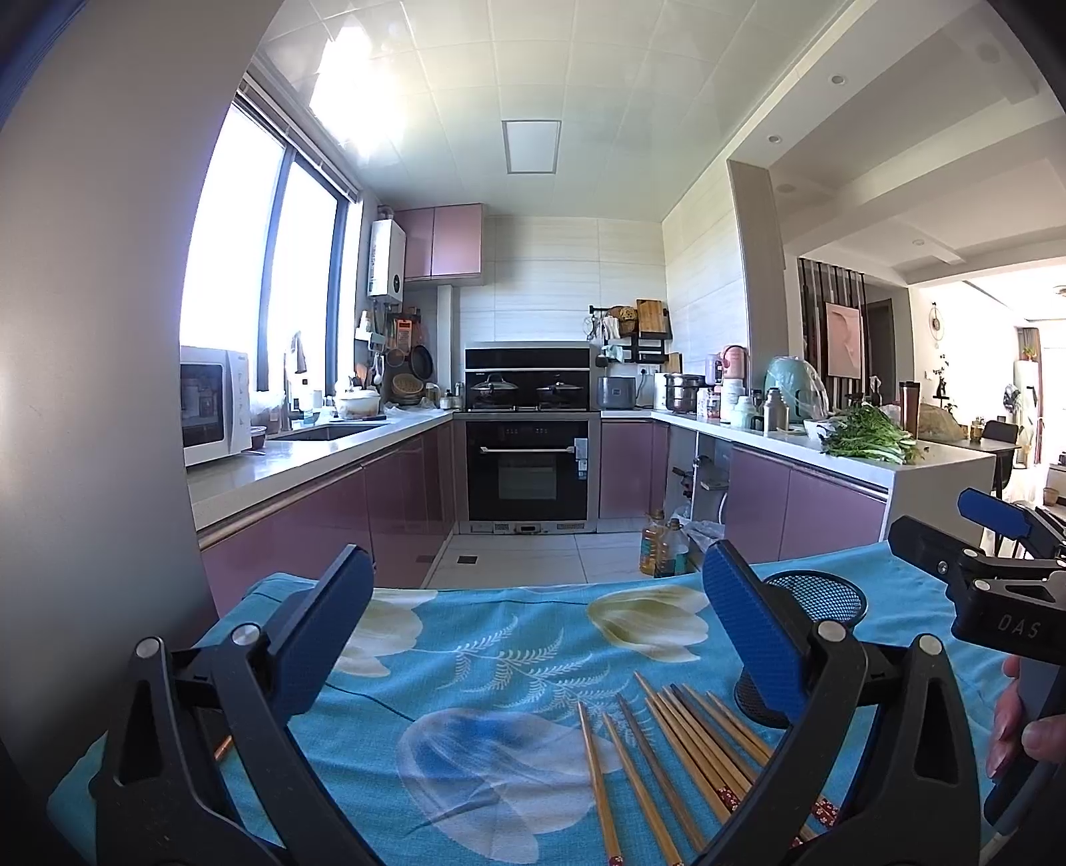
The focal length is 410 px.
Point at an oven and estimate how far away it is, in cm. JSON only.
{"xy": [531, 470], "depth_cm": 251.6}
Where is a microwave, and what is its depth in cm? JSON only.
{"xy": [216, 401], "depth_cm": 68.0}
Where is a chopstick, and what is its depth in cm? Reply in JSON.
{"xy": [593, 759], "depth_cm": 20.0}
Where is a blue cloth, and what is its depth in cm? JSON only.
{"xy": [442, 735], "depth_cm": 22.0}
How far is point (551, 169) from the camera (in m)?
2.124
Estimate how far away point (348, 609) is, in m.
0.089
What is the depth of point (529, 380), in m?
2.736
